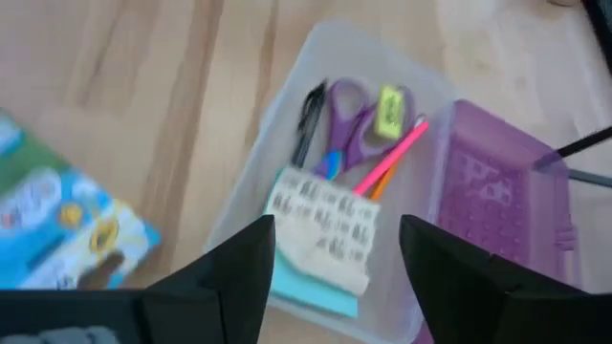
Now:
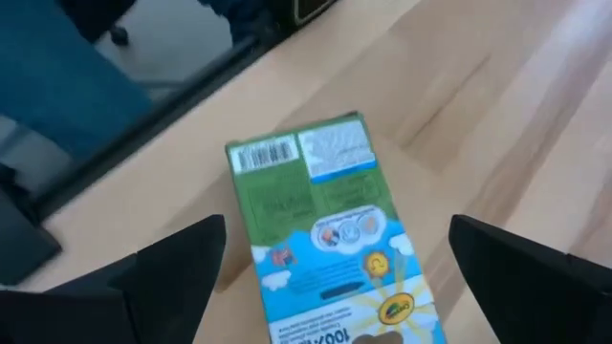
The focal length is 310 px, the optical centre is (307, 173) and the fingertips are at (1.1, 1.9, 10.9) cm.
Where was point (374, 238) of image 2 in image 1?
[56, 195]
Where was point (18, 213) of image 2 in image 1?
out of view
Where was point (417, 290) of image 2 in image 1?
[116, 212]
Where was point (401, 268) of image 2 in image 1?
[94, 204]
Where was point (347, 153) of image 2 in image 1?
out of view
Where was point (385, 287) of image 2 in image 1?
[86, 226]
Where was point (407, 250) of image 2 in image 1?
[92, 188]
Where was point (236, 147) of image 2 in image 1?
out of view
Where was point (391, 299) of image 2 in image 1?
[96, 232]
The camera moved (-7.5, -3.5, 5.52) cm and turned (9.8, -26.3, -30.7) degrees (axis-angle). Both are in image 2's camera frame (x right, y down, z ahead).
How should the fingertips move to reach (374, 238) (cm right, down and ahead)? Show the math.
Match in image 1: (56, 195)
Lens distortion: small
Without the rotation = (56, 195) rotated by (-9.8, 26.3, 30.7) degrees = (238, 165)
Parallax in x = 238 − 374 = -136 px
Pixels from centre = 238 − 307 = -69 px
Depth = (focal length × move right − pixels from centre × move ahead) / parallax = (310 × (-7.5) − (-69) × 5.52) / (-136) = (-2325 − (-380.88)) / (-136) = -1944.12 / (-136) = 14.3 cm
Right of the camera = (x − centre x) × depth / focal length = (374 − 307) × 14.3 / 310 = 3.1 cm
Down from the camera = (y − centre y) × depth / focal length = (238 − 173) × 14.3 / 310 = 3.0 cm
From the fingertips = (right, down, depth) − fingertips = (3.1, 3.0, 14.3) − (1.1, 1.9, 10.9) = (2.0, 1.1, 3.4) cm
Between the fingers? no
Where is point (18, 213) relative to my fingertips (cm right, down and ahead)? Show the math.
Match in image 1: out of view, so can't triangulate
Depth ≈ 15.4 cm
Right of the camera = (x − centre x) × depth / focal length = (18 − 307) × 15.4 / 310 = -14.4 cm
Down from the camera = (y − centre y) × depth / focal length = (213 − 173) × 15.4 / 310 = 2.0 cm
From the fingertips = (right, down, depth) − fingertips = (-14.4, 2.0, 15.4) − (1.1, 1.9, 10.9) = (-15.5, 0.1, 4.5) cm
Between the fingers? no
